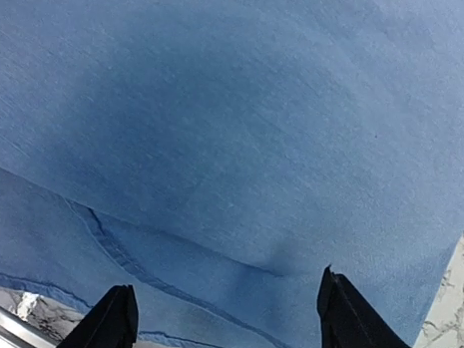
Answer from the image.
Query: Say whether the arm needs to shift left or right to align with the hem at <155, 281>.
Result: Left.
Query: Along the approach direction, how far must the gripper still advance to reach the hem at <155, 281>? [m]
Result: 0.030 m.
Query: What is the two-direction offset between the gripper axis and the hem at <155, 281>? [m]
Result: Left 0.027 m, down 0.029 m.
